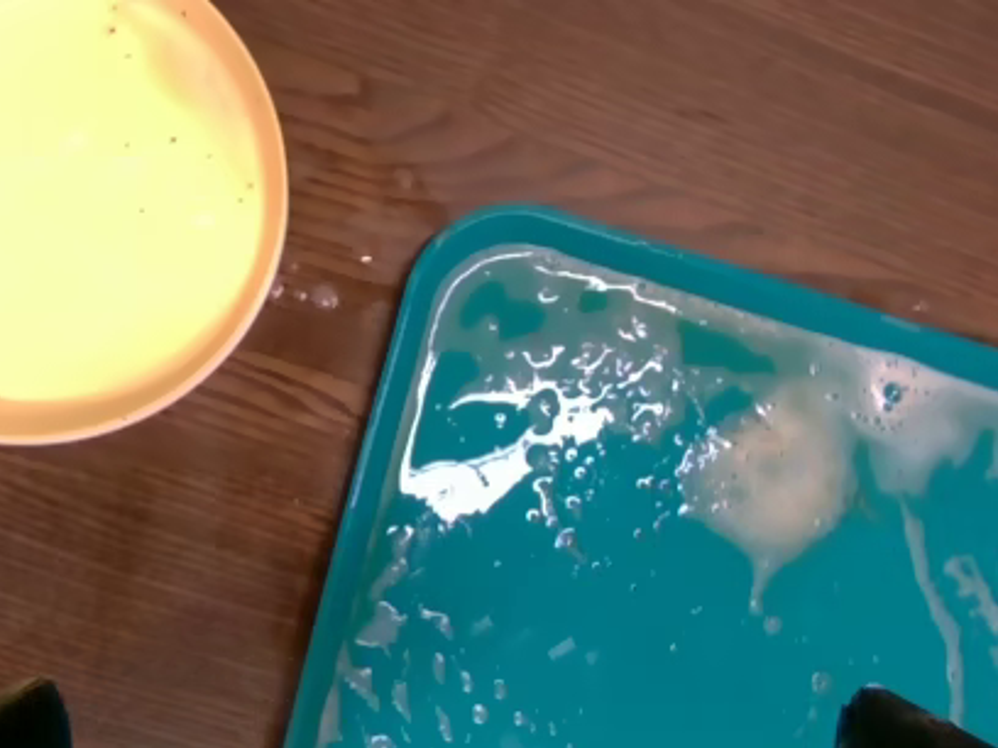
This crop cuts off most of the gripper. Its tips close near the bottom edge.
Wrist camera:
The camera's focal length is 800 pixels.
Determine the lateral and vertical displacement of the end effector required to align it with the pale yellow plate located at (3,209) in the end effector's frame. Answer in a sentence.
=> Jog 168mm left and 21mm up.
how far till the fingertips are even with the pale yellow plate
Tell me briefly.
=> About 231mm, forward only.
